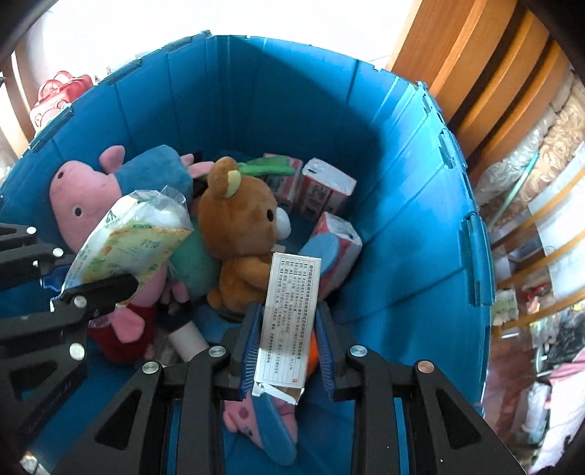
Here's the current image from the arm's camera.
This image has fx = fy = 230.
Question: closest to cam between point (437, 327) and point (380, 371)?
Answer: It looks like point (380, 371) is nearer.

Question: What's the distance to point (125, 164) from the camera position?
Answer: Close to 0.190 m.

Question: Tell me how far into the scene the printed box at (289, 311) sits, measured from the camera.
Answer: 0.110 m.

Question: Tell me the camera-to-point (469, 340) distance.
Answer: Looks like 0.082 m.

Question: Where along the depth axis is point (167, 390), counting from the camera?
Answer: Maybe 0.061 m.

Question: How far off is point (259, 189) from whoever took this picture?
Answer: 0.242 m.

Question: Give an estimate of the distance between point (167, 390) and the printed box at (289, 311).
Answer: approx 0.069 m

